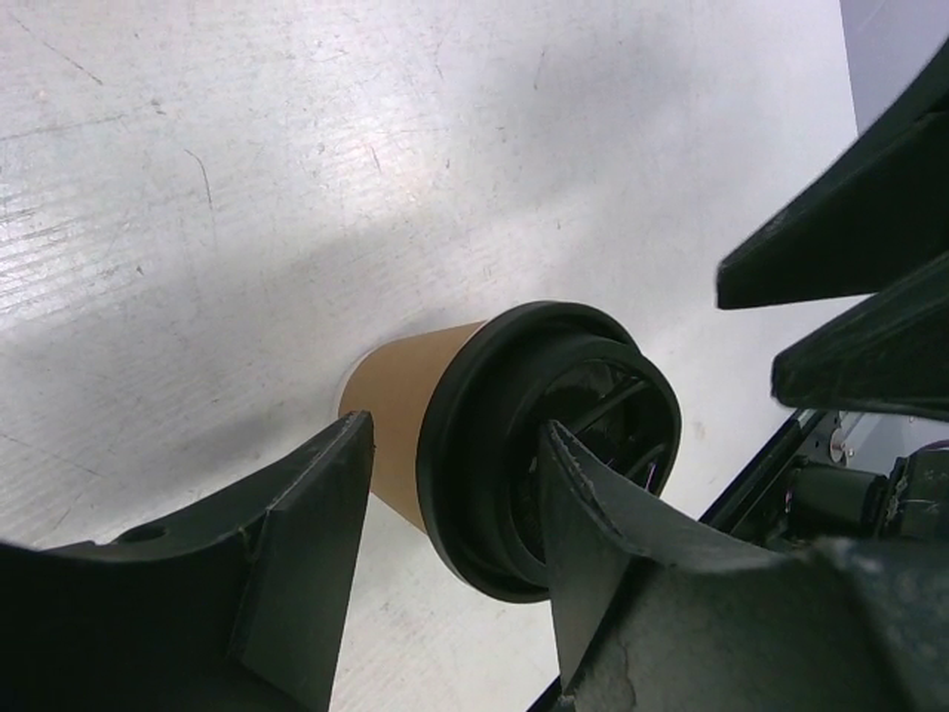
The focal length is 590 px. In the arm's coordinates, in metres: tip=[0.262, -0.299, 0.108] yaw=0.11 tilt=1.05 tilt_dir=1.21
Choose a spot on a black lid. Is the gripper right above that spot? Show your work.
Black lid: at (544, 362)
Spot straight below the gripper: (451, 429)
Error right in the image ~ 0.021 m
Error up in the image ~ 0.018 m
Image right, in the arm's axes = (cos(yaw), sin(yaw)) = (cos(0.11), sin(0.11)) = (0.994, 0.110)
Image up, in the arm's axes = (-sin(yaw), cos(yaw)) = (-0.110, 0.994)
Move = error right * image right + error up * image up = 0.021 * (0.994, 0.110) + 0.018 * (-0.110, 0.994) = (0.019, 0.020) m
Target = tip + move = (0.262, -0.299) + (0.019, 0.020) = (0.281, -0.279) m
Distance to move = sqrt(0.019**2 + 0.020**2) = 0.028 m
Lined up (within 0.02 m)? 0.028 >= 0.02, so no
